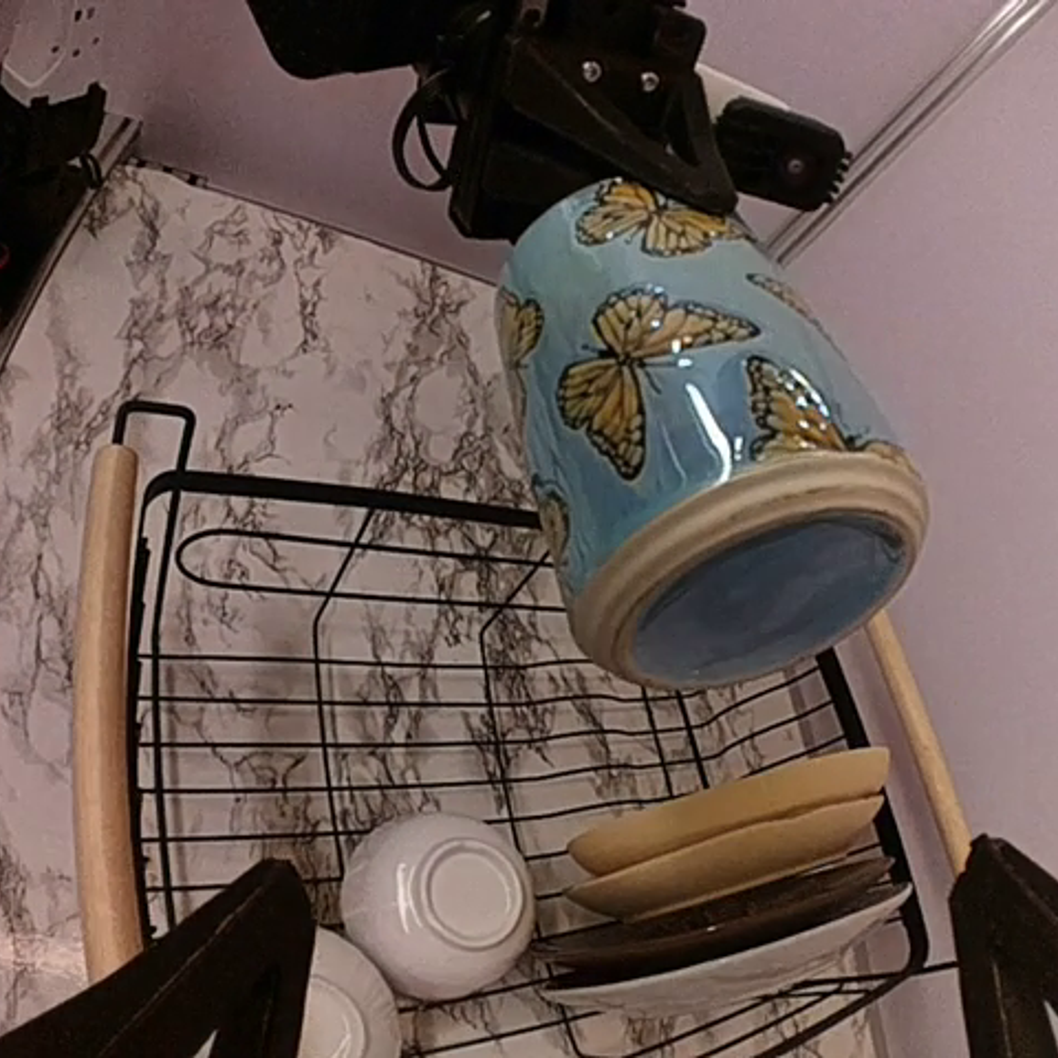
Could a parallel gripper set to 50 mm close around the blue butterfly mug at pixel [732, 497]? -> no
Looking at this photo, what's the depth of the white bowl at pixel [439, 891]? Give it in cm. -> Approximately 34.7 cm.
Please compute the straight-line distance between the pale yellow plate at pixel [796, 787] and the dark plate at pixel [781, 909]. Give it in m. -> 0.062 m
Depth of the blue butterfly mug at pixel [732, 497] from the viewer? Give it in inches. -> It's 5.0 in away.
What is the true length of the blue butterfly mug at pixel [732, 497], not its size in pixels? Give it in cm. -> Probably 12.3 cm.
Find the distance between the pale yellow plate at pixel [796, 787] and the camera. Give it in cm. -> Maybe 34.5 cm.
